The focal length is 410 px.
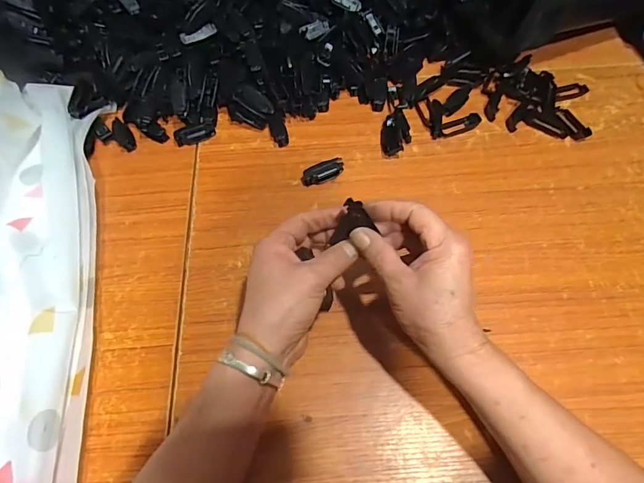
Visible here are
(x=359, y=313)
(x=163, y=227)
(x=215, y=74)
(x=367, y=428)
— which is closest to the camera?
(x=367, y=428)

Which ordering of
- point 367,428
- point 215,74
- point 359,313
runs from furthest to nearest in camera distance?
point 215,74 > point 359,313 > point 367,428

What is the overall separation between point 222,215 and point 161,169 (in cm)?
10.7

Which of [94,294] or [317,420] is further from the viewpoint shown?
[94,294]

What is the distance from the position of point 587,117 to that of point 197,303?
0.52 meters

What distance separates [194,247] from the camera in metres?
0.44

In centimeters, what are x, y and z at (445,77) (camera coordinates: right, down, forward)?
(16.6, -22.1, 55.1)

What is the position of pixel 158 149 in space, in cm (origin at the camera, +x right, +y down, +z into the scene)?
(-20.3, -11.4, 51.0)

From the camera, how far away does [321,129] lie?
0.52 metres

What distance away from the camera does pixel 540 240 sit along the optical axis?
442 millimetres

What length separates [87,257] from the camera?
0.43 m

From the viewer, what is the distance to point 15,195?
1.533 feet

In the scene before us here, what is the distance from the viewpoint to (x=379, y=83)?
1.765 feet

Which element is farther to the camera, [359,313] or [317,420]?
[359,313]

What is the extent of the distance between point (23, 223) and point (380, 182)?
40.0 centimetres

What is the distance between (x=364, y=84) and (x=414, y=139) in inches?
3.88

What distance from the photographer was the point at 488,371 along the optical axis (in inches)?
11.28

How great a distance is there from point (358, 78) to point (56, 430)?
49.2cm

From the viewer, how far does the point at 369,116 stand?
1.732 ft

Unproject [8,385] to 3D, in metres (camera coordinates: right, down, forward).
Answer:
(-0.292, 0.134, 0.383)

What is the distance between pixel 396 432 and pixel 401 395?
0.03 m

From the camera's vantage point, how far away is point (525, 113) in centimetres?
50.7
